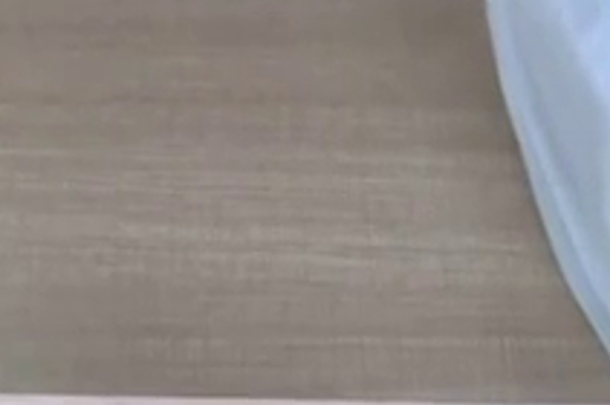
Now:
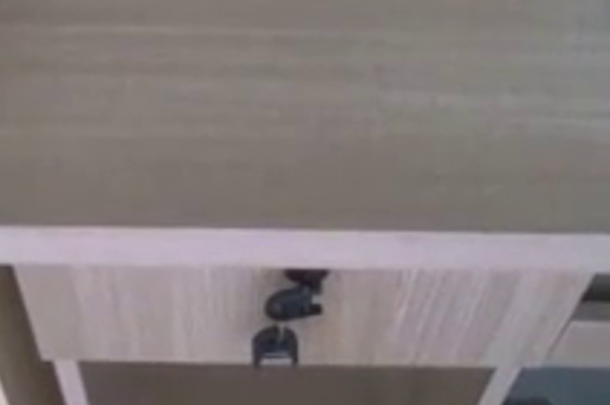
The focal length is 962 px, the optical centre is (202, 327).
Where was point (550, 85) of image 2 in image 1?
[311, 217]
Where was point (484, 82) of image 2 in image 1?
[238, 213]
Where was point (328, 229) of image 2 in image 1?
[29, 393]
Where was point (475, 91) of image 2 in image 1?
[226, 224]
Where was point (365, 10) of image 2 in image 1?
[125, 125]
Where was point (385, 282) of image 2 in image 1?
out of view
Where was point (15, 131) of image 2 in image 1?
out of view
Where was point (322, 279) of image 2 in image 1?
out of view
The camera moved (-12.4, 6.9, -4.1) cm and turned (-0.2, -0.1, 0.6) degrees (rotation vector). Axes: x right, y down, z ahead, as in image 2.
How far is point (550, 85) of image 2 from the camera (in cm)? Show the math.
In image 1: (311, 217)
Lens distortion: small
Without the rotation = (311, 217) rotated by (0.2, 0.1, -0.6) degrees = (312, 212)
Disparity in x = 312 − 550 = -238 px
Pixels from centre = 312 − 202 = 110 px
Depth = (focal length × move right − pixels from centre × move ahead) / disparity = (962 × (-12.4) − 110 × (-4.1)) / (-238) = (-11928.8 − (-451)) / (-238) = -11477.8 / (-238) = 48.2 cm
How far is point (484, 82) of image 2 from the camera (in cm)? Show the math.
In image 1: (238, 213)
Lens distortion: small
Without the rotation = (238, 213) rotated by (0.2, 0.1, -0.6) degrees = (238, 209)
Disparity in x = 238 − 484 = -246 px
Pixels from centre = 238 − 202 = 36 px
Depth = (focal length × move right − pixels from centre × move ahead) / disparity = (962 × (-12.4) − 36 × (-4.1)) / (-246) = (-11928.8 − (-147.6)) / (-246) = -11781.2 / (-246) = 47.9 cm
